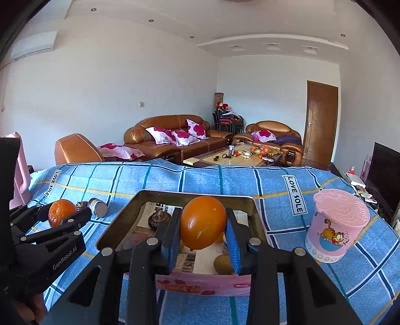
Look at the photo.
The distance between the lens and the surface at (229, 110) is 4.0 m.
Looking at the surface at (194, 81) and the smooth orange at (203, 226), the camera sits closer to the smooth orange at (203, 226).
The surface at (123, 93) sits 2.1 m from the camera.
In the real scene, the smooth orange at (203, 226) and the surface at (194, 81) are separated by 4.0 m, point to point.
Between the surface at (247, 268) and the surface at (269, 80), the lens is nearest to the surface at (247, 268).
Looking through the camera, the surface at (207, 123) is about 3.7 m away.
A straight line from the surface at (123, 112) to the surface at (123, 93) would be 0.3 m long.
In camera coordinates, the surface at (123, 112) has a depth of 2.2 m.
